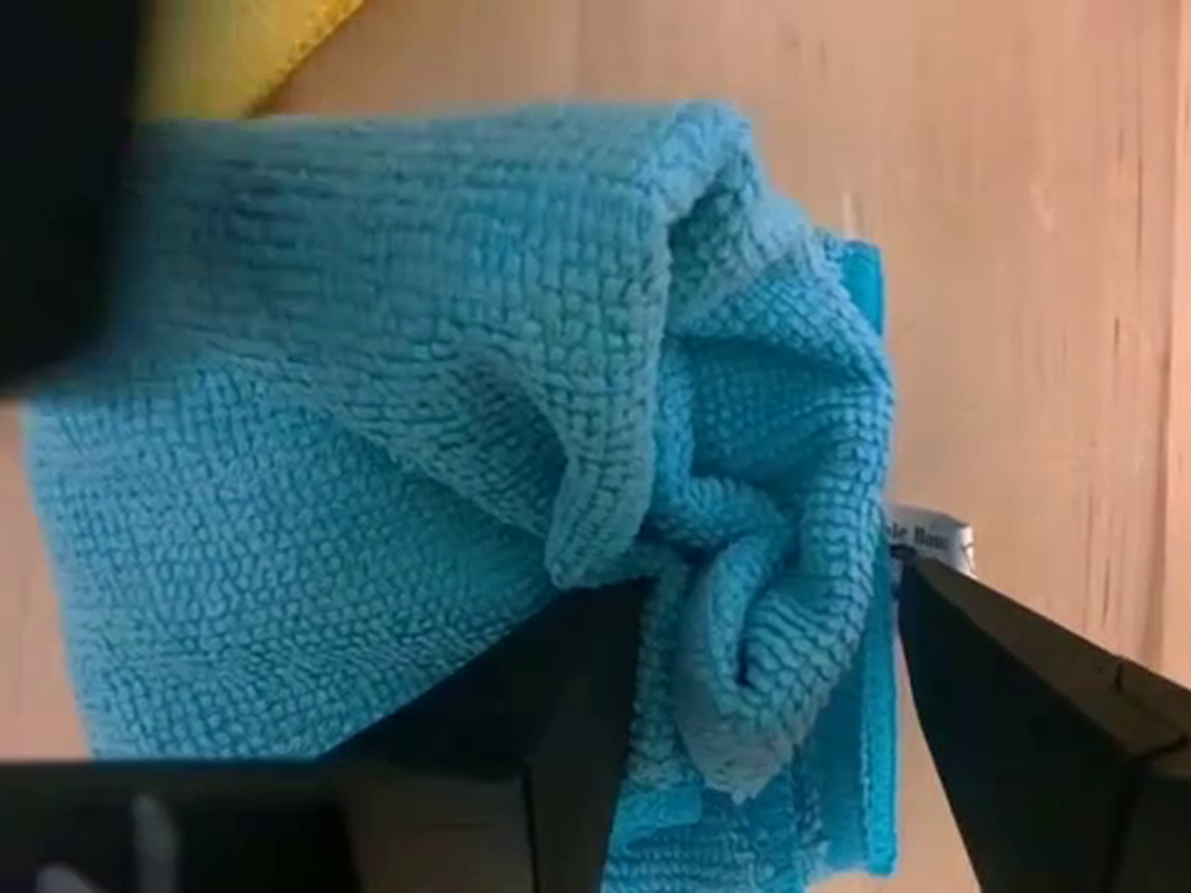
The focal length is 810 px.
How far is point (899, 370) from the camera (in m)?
0.124
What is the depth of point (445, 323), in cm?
8.1
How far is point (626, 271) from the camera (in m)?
0.078
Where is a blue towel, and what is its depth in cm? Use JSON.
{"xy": [490, 380], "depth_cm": 8.5}
